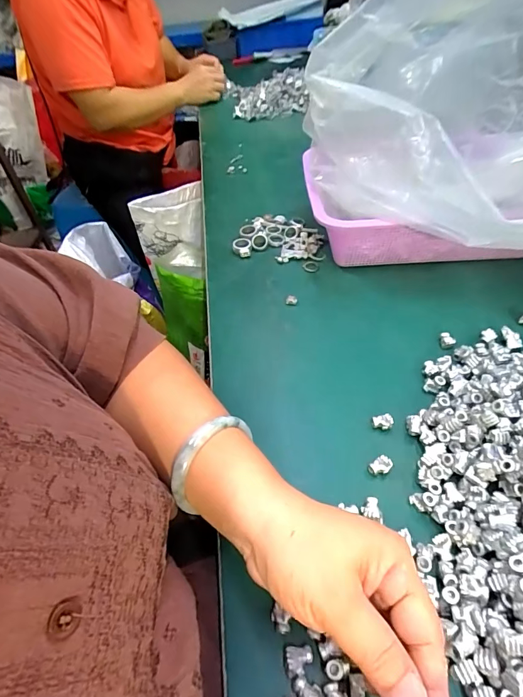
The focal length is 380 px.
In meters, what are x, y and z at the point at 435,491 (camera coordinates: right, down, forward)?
(0.129, 0.106, 0.286)

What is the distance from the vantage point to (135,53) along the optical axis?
0.891 metres

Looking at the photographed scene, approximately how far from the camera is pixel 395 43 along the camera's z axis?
386 mm

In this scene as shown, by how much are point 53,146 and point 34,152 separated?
0.214 m

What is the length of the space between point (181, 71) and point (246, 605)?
1.127 m

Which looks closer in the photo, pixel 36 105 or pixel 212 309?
pixel 212 309

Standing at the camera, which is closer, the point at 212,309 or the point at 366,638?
the point at 366,638

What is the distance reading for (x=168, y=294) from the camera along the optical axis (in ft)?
2.228

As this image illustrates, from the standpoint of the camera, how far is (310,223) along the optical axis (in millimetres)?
555

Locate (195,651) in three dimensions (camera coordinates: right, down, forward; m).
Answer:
(-0.034, 0.157, 0.199)

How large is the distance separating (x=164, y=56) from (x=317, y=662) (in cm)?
125.5

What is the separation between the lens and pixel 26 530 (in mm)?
153

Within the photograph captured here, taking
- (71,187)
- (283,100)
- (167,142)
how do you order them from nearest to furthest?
(283,100) → (167,142) → (71,187)

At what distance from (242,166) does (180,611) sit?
2.213 feet

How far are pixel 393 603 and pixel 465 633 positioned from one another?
82mm

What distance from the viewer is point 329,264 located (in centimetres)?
50.2

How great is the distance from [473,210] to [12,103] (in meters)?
1.594

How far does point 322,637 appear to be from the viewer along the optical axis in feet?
0.785

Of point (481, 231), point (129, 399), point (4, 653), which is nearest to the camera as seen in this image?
point (4, 653)

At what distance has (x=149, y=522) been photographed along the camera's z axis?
204 mm

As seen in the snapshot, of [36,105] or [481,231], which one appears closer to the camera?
[481,231]

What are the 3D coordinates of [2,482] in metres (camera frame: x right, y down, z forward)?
(-0.104, 0.054, 0.154)

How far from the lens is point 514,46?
0.543 m
